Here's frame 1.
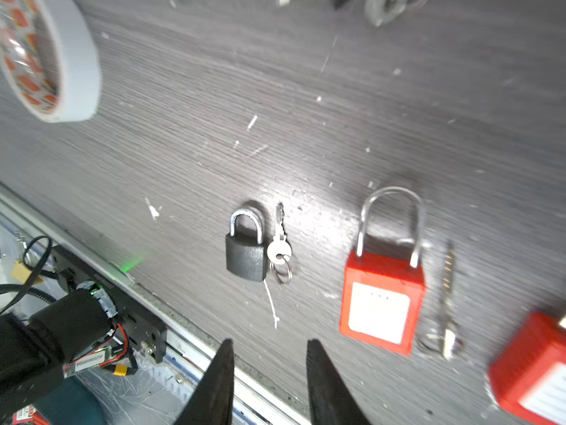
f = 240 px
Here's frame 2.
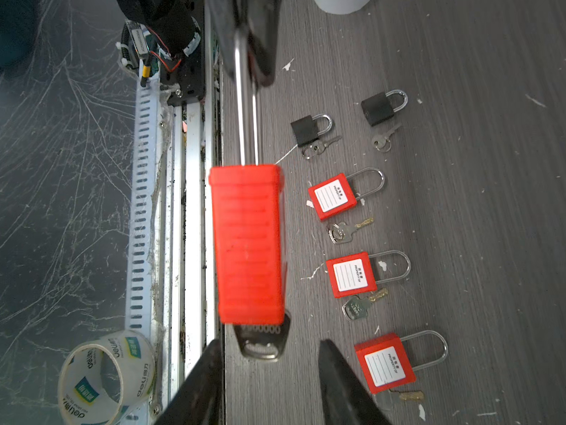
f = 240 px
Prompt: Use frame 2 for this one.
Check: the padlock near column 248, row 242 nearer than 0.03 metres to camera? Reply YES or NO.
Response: NO

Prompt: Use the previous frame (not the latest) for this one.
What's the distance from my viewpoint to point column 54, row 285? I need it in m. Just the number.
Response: 0.348

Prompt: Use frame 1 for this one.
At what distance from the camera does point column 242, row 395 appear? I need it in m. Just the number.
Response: 0.246

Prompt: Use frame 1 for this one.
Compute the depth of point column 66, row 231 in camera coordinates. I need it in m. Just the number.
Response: 0.295

